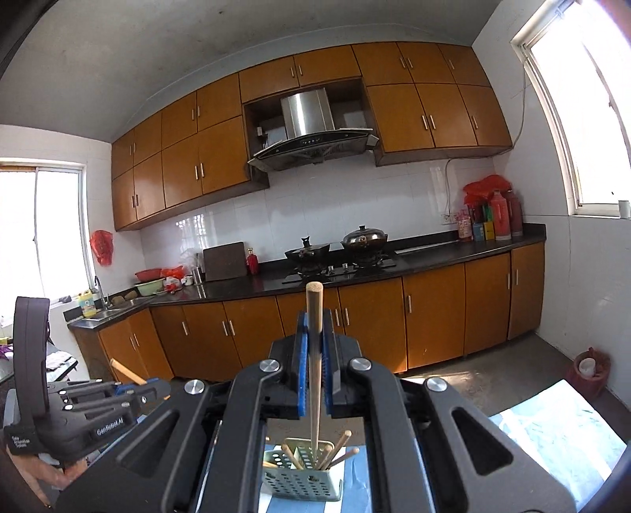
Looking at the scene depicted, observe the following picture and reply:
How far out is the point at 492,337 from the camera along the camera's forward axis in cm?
130.4

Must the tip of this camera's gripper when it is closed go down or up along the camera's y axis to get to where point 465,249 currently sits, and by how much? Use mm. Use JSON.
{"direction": "up", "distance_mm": 83}

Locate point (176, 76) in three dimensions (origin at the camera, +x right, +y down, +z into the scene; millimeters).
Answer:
(-1297, -1690, 1534)

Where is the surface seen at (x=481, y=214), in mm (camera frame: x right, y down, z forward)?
(1333, -337, 1605)

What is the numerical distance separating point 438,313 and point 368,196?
1.035m

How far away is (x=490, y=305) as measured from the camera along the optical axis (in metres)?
1.278

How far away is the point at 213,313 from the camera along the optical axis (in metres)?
1.537

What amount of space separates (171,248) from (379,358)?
2.158 m

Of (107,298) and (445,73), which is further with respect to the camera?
(107,298)

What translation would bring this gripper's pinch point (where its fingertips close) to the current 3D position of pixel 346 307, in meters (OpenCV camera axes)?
(0.182, 0.267, 1.282)

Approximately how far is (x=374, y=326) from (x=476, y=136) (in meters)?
1.528

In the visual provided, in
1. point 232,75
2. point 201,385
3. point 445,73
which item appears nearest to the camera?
point 201,385

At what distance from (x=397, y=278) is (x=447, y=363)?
2.575 ft

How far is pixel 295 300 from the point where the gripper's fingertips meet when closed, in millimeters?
1341

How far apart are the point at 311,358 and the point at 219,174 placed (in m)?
1.779

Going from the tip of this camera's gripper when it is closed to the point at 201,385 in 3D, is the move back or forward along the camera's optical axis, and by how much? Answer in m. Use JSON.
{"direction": "back", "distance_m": 0.063}

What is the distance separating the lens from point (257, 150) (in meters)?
1.745

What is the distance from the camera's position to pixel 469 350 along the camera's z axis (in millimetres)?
1345

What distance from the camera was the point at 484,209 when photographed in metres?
1.575

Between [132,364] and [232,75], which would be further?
[232,75]

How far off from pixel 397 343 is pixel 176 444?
1.556m

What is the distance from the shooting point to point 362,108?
67.31 inches

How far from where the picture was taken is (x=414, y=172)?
70.09 inches

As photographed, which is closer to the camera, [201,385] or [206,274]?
[201,385]

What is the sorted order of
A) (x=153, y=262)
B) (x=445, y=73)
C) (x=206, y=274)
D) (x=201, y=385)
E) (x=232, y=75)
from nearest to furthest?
(x=201, y=385), (x=445, y=73), (x=232, y=75), (x=206, y=274), (x=153, y=262)

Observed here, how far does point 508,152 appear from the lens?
1369 mm

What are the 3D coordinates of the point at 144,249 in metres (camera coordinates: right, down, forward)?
(-1.914, -0.073, 2.251)
